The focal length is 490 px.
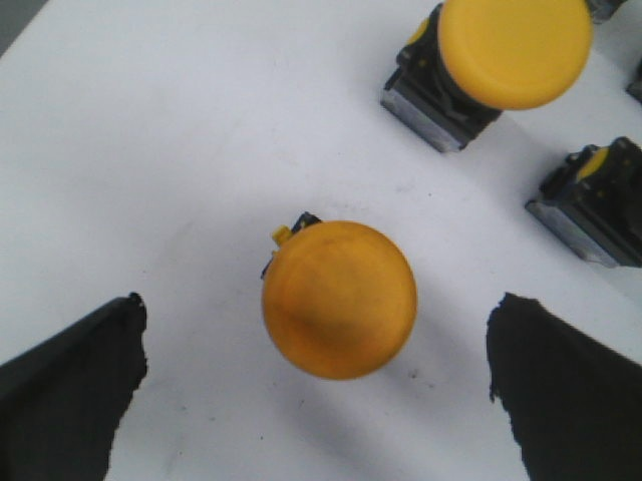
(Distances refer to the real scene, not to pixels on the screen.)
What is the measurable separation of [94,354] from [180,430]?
0.12 m

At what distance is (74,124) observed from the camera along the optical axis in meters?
0.19

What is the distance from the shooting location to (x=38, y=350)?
0.09m

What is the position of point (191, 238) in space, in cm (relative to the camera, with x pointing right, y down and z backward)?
(-5.1, 0.7, -19.2)

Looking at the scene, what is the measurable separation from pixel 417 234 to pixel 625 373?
11.9cm

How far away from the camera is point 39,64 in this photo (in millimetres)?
189

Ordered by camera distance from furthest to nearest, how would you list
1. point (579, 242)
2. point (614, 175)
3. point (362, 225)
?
point (579, 242) > point (614, 175) > point (362, 225)

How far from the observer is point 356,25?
19.7 centimetres

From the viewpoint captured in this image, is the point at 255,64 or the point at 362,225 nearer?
the point at 362,225

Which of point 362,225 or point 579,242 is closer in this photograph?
point 362,225

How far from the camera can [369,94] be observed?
0.20m

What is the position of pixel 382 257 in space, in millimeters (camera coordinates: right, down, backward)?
(15, 9, -121)

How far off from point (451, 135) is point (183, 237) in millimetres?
107

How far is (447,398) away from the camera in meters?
0.20

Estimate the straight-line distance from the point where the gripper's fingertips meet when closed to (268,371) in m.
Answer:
0.08

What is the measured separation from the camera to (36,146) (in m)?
0.19

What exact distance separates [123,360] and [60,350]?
0.02m

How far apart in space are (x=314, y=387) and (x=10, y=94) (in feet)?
0.53

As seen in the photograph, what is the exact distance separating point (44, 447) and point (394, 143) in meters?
0.16

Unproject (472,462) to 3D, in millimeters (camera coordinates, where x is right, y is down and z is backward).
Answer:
(60, 96, -198)

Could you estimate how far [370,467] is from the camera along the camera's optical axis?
19.5 cm

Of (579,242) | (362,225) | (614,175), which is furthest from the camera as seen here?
(579,242)

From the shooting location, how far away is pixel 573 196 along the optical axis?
16.7 cm

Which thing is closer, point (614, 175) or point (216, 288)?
point (614, 175)

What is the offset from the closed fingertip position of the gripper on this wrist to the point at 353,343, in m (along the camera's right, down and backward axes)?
(0.008, -0.003, -0.003)

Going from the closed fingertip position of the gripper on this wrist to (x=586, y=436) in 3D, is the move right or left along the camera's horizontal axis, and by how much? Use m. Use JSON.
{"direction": "right", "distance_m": 0.043}

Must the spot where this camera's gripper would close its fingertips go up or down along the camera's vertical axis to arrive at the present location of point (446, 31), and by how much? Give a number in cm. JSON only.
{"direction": "up", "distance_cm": 8.0}
